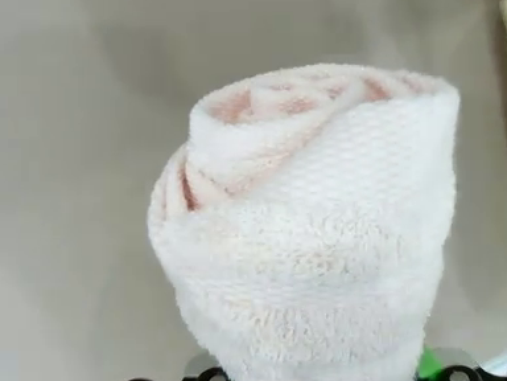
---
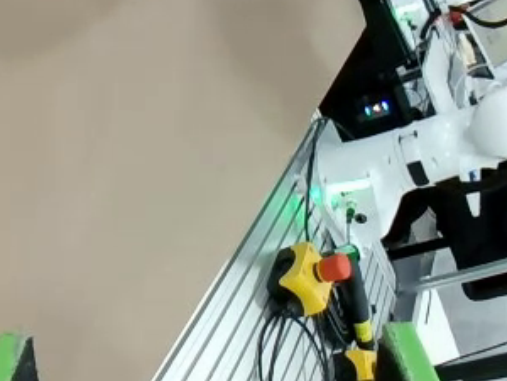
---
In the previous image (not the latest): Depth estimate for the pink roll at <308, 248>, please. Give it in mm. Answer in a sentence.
The pink roll at <308, 248> has a depth from the camera of 83 millimeters.
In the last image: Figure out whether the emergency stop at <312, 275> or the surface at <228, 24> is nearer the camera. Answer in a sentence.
In the depth comparison of the surface at <228, 24> and the emergency stop at <312, 275>, the closer one is the surface at <228, 24>.
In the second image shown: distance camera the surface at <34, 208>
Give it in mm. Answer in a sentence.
Measured from the camera, the surface at <34, 208> is 349 millimeters away.
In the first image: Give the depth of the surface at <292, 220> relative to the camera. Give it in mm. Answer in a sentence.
The depth of the surface at <292, 220> is 82 millimeters.
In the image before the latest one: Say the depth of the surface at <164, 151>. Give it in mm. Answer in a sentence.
In camera coordinates, the surface at <164, 151> has a depth of 194 millimeters.
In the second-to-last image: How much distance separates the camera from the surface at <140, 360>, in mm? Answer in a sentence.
From where the picture was taken, the surface at <140, 360> is about 235 millimeters away.
